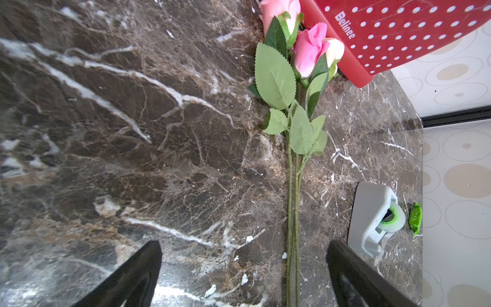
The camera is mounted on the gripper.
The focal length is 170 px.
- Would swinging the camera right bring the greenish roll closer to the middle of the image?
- yes
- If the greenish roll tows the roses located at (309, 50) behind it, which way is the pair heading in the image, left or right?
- right
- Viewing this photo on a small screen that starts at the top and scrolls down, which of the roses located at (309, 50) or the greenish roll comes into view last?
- the greenish roll
